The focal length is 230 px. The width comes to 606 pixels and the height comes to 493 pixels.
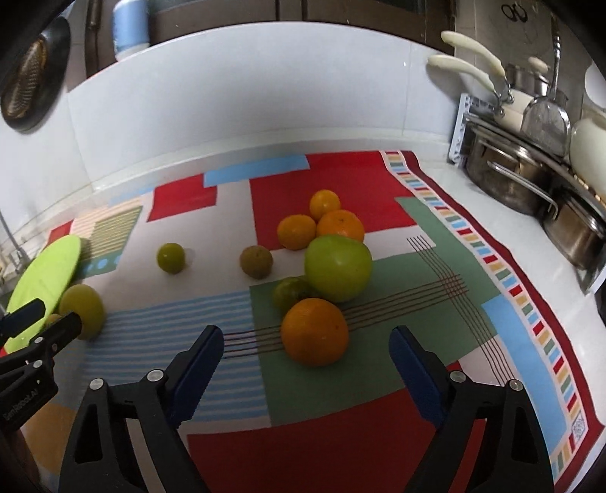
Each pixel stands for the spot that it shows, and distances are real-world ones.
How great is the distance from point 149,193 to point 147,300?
0.22 meters

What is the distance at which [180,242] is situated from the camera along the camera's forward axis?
0.23 meters

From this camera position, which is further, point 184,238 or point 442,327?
point 184,238

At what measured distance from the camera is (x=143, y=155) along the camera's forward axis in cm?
28.3

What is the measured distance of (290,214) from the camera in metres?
0.26

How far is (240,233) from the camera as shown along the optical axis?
9.32 inches

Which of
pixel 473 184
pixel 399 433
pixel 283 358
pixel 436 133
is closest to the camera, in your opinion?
pixel 399 433

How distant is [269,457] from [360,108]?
450 mm

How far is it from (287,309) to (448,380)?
111mm

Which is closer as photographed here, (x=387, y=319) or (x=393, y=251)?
(x=387, y=319)

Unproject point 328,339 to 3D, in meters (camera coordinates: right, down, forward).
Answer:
(0.012, 0.043, 0.123)

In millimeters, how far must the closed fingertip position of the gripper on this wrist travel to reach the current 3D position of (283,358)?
35

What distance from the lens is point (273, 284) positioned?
0.19 meters

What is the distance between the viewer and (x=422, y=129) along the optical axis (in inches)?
14.74

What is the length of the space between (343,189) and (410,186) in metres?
0.11

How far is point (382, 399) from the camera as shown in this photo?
12.1 cm

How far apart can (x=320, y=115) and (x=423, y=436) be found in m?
0.41

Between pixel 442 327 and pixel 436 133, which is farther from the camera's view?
pixel 436 133

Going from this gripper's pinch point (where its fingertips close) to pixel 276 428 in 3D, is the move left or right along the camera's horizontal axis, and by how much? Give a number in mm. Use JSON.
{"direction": "left", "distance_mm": 18}

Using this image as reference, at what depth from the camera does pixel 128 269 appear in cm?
20.1

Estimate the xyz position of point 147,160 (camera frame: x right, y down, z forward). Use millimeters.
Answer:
(-260, -164, 292)

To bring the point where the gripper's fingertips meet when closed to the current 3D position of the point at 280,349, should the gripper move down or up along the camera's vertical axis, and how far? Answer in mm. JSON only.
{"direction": "down", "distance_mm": 23}

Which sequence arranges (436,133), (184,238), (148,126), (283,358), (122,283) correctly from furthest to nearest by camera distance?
(436,133) → (148,126) → (184,238) → (122,283) → (283,358)

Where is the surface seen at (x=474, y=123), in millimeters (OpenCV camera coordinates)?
(318, -261, 300)

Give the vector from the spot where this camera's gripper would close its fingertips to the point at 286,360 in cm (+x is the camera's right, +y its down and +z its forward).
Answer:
(-1.4, 2.8, 1.3)

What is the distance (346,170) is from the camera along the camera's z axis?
32.4 centimetres

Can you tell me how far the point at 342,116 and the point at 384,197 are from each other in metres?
0.17
